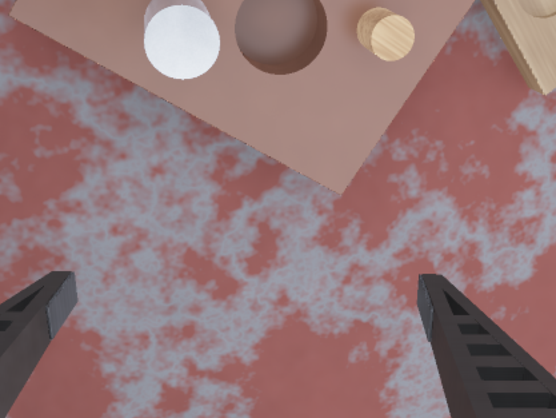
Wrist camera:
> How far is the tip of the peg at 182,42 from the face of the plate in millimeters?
51 mm.
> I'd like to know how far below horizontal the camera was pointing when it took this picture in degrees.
62°.
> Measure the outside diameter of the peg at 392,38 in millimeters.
23 mm.
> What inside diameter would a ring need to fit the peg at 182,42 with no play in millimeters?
32 mm.
